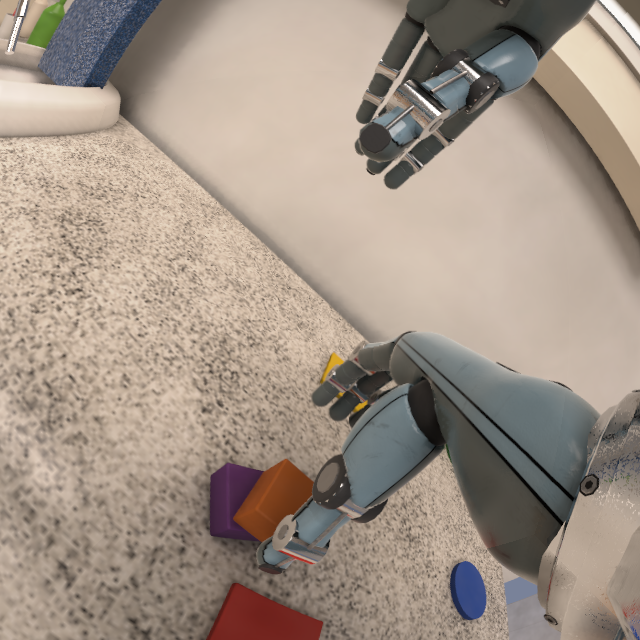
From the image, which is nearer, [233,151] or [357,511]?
[357,511]

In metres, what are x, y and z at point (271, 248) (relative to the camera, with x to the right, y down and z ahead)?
(-0.098, -0.144, 0.623)

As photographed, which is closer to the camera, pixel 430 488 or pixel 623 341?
pixel 430 488

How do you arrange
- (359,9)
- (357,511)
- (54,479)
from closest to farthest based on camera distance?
(357,511), (54,479), (359,9)

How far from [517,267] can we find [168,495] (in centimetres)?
63.8

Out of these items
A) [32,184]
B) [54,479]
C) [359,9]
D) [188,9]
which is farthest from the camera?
[188,9]

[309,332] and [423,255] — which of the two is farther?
[423,255]

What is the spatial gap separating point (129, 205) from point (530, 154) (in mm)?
674

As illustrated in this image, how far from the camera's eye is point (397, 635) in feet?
0.607

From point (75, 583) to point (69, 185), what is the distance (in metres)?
0.418

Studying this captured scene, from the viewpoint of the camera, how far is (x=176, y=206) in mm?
451

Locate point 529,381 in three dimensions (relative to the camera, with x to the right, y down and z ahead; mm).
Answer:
(53, 15, 67)

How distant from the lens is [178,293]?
1.076 ft

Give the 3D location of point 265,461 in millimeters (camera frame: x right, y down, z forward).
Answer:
(-48, 125, 259)

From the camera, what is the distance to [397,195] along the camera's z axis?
1.753 ft

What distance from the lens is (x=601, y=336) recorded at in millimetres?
520

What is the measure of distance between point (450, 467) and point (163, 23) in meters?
1.160

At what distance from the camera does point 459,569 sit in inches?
11.56

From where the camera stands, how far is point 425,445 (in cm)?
9.5

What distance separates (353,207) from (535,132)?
15.48 inches

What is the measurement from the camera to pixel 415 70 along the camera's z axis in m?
0.166

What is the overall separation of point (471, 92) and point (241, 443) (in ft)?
0.943

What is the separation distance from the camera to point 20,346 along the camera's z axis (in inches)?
6.17
